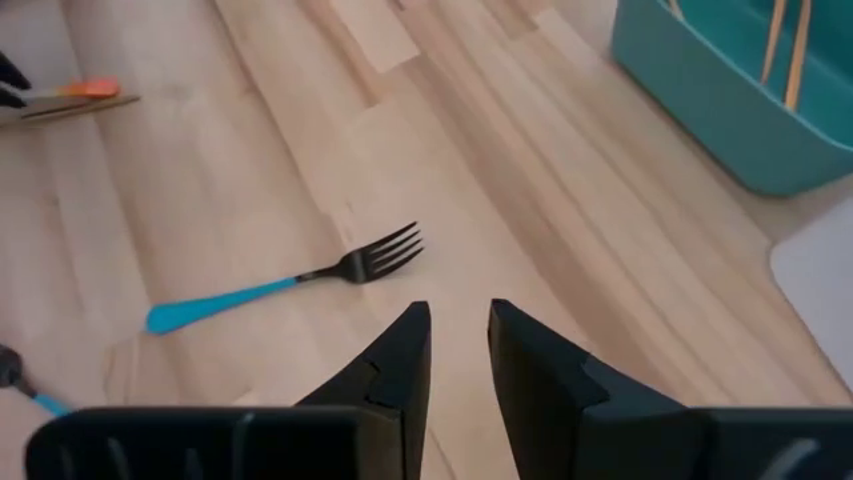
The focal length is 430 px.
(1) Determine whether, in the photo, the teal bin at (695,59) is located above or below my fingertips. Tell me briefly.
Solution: In the photo, the teal bin at (695,59) is above the fingertips.
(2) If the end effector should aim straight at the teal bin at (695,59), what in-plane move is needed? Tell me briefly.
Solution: About 6.2 inches right and 2.7 inches up.
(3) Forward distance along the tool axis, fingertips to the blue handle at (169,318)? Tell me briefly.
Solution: Estimated 6.5 inches.
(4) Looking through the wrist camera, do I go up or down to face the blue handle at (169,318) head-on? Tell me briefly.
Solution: Move the hand down.
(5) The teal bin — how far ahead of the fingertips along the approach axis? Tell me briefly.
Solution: 7.6 inches.
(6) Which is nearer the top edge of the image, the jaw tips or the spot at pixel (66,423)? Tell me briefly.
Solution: The jaw tips are nearer the top of the image than the spot at pixel (66,423).
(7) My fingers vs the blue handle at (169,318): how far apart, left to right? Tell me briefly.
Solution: Just about 7.4 inches left.
